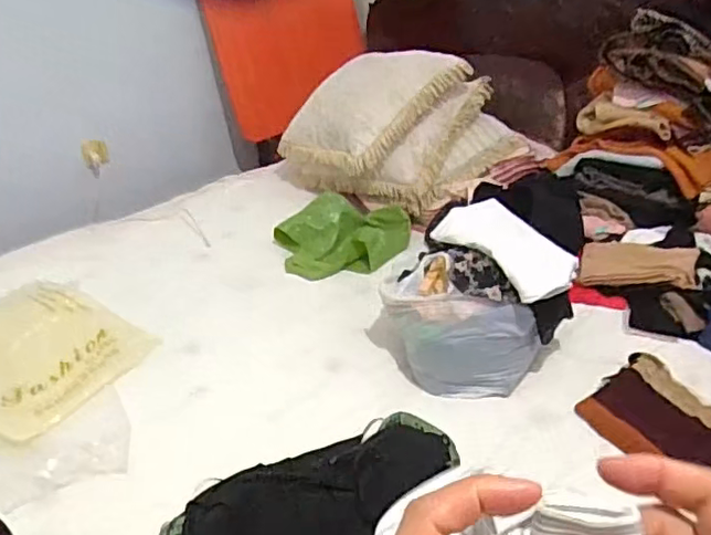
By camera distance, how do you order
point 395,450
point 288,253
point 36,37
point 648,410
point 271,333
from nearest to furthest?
point 395,450 → point 648,410 → point 271,333 → point 288,253 → point 36,37

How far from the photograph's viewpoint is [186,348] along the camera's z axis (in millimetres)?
1390

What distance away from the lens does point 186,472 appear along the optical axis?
1145 millimetres

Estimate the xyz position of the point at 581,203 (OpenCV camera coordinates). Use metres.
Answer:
(0.580, -0.163, 1.688)

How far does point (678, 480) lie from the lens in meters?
0.25

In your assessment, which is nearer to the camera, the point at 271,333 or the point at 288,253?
the point at 271,333

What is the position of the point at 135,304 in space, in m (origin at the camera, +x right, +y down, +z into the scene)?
(-0.511, 0.086, 1.524)

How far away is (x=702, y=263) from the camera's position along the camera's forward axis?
1.46m

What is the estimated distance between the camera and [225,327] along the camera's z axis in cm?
144.6

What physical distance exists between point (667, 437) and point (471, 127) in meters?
1.02

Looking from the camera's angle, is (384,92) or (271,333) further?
(384,92)

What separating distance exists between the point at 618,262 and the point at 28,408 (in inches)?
49.57

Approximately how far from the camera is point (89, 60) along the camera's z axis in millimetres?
2588

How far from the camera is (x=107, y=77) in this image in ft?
8.62

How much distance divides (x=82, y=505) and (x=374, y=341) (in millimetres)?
667

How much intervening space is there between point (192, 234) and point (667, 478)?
164.6cm

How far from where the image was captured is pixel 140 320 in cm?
148.6

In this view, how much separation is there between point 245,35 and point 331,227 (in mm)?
1100

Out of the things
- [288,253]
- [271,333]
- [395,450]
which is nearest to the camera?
[395,450]

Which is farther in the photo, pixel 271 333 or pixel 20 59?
pixel 20 59

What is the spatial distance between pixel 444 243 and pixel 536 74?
3.264ft

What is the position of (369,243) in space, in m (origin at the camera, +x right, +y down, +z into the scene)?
(0.034, -0.059, 1.635)

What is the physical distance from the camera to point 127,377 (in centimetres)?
131.9
